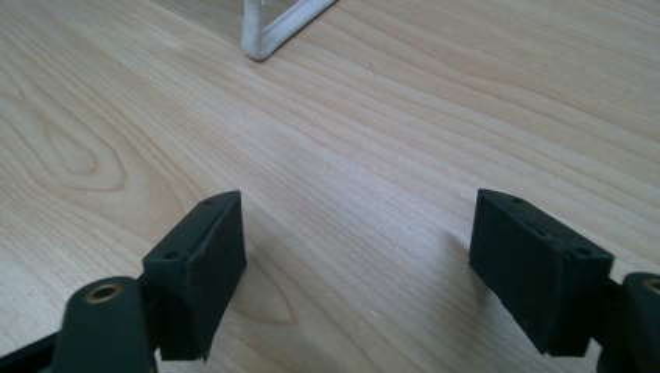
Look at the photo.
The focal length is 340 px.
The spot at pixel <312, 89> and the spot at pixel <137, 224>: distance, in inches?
Around 3.3 inches.

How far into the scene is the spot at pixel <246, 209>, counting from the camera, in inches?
Around 4.5 inches.

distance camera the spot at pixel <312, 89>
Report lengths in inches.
Around 5.6 inches.

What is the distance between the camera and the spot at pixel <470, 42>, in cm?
Around 15.7 centimetres.

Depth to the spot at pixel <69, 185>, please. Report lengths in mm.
Around 119 millimetres.

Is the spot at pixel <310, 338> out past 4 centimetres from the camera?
Yes.

